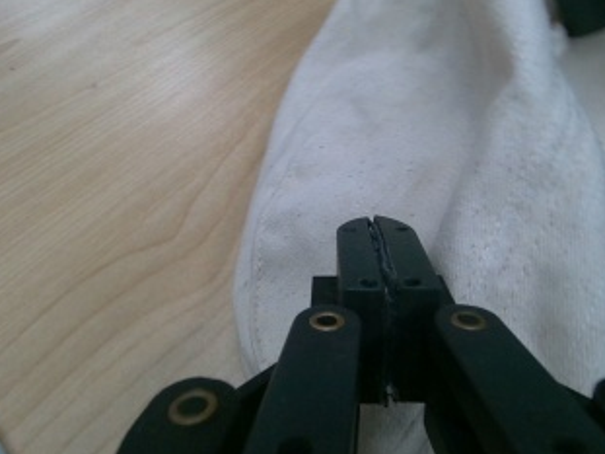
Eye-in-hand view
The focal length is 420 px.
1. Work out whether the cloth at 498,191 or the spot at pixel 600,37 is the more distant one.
The spot at pixel 600,37 is deeper.
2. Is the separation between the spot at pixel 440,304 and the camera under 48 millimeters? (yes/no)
no
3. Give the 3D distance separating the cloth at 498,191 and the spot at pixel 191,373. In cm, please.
Estimated: 11.1 centimeters.
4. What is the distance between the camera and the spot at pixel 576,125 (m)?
Depth: 0.139 meters.
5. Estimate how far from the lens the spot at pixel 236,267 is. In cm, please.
Its depth is about 14.9 centimeters.
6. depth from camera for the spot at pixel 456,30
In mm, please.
The camera is 203 millimeters from the spot at pixel 456,30.
